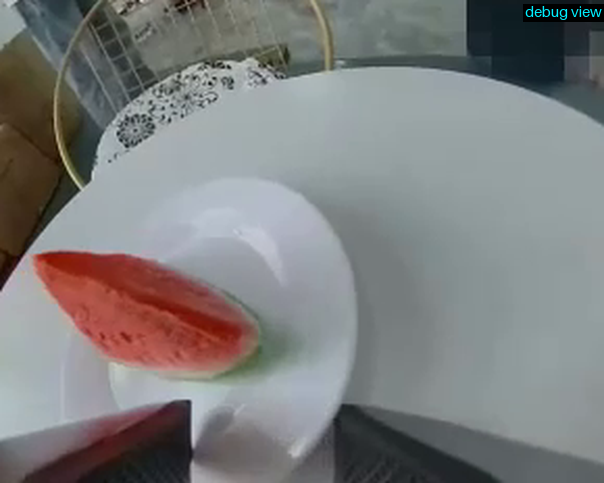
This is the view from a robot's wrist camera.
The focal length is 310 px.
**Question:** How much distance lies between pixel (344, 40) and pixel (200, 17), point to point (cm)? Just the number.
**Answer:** 198.2

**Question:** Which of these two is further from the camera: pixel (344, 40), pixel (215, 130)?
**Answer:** pixel (344, 40)

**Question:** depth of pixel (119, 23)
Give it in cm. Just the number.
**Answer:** 100.7

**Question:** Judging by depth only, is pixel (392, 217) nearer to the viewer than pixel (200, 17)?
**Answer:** yes

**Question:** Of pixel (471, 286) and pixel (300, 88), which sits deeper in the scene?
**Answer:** pixel (300, 88)

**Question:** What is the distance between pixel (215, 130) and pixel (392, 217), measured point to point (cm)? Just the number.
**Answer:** 13.3

